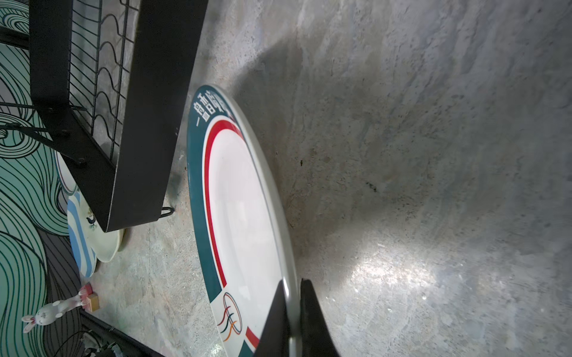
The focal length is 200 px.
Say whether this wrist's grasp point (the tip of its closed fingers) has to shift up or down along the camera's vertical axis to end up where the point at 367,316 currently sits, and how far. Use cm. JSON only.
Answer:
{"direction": "down", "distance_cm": 5.0}

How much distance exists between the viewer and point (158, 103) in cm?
18.9

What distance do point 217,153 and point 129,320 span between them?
44.4 centimetres

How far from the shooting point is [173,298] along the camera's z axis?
0.983 ft

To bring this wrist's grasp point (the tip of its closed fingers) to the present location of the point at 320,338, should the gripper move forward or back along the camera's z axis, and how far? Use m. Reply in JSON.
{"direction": "back", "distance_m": 0.029}

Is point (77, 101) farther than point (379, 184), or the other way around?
point (77, 101)

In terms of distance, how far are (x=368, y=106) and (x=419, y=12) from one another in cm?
5.7

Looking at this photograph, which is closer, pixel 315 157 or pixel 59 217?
pixel 315 157

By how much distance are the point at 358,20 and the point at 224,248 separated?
21.3 cm

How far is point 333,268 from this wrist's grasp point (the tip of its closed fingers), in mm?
80

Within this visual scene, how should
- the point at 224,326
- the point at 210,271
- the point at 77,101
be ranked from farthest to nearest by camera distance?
1. the point at 77,101
2. the point at 210,271
3. the point at 224,326

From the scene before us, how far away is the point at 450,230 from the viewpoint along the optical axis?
0.402 ft

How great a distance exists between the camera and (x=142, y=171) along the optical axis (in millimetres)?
206

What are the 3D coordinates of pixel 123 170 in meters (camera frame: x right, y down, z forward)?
(-0.163, -0.005, 0.191)

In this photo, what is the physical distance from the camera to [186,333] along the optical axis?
288 millimetres

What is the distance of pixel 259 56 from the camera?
18.5cm

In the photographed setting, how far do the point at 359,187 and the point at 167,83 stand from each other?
0.633 ft

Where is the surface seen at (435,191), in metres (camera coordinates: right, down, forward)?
(0.087, 0.009, 0.125)

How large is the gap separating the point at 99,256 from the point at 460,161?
572mm

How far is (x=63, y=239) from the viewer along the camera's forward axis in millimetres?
574

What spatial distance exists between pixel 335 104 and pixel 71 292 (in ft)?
2.833

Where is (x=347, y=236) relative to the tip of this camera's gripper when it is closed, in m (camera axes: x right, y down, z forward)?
(0.042, -0.006, 0.062)

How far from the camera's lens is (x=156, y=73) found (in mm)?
176

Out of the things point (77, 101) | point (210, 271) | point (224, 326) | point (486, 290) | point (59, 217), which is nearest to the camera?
point (486, 290)

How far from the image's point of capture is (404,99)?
0.425 feet

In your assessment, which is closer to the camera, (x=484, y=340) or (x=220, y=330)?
(x=484, y=340)

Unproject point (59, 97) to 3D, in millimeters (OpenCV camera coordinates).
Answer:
(-480, -149, 409)
